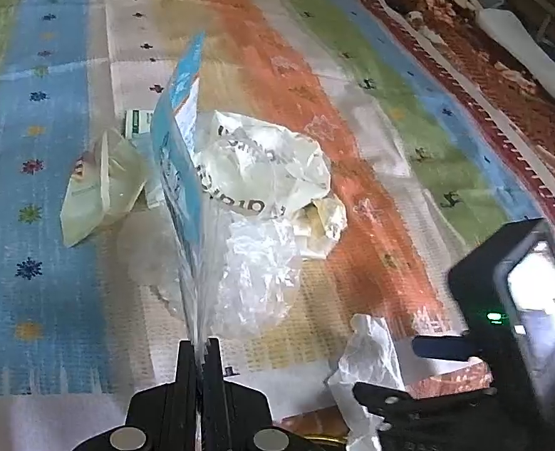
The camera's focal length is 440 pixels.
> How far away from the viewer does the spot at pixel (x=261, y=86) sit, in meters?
0.554
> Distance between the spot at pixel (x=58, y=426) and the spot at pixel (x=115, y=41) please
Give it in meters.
0.505
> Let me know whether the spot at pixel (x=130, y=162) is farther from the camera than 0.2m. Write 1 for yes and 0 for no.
1
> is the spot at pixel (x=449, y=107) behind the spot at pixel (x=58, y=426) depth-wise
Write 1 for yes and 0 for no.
1
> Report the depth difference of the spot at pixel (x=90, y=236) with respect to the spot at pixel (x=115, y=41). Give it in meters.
-0.200
